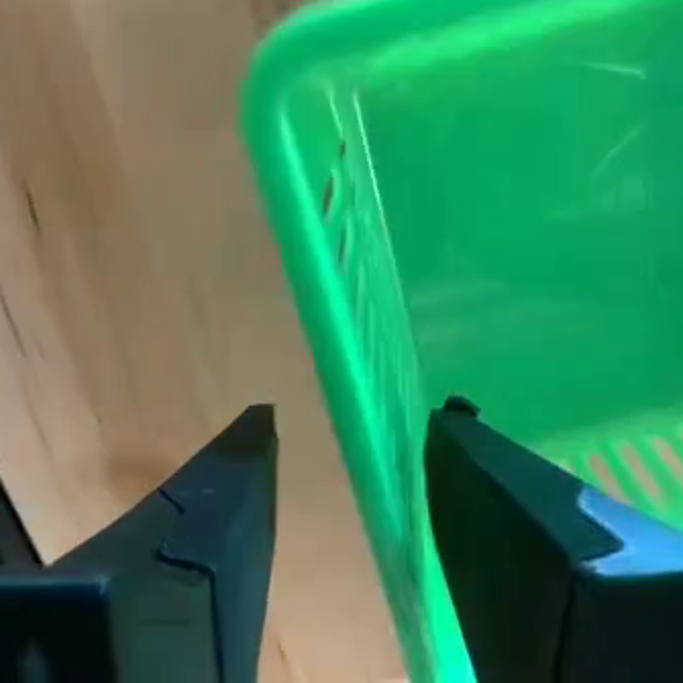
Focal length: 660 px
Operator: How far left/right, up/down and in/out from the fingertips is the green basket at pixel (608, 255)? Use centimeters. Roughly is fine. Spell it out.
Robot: right by five centimetres, up by two centimetres, forward by three centimetres
